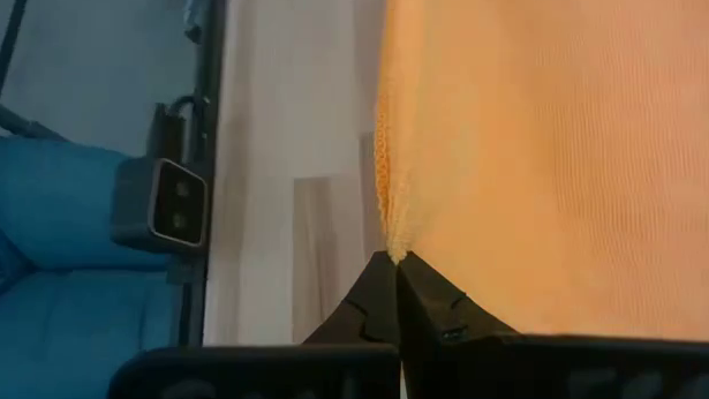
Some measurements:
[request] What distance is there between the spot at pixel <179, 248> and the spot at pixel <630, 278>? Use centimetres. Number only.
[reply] 23.5
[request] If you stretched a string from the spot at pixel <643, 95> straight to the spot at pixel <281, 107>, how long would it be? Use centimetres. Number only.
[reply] 21.6
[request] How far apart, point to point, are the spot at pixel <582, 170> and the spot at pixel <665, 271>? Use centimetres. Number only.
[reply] 6.2
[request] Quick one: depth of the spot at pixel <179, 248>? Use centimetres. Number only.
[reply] 20.5
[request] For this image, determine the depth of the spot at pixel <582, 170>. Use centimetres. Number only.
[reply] 20.3
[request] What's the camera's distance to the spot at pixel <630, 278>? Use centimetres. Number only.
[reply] 18.6
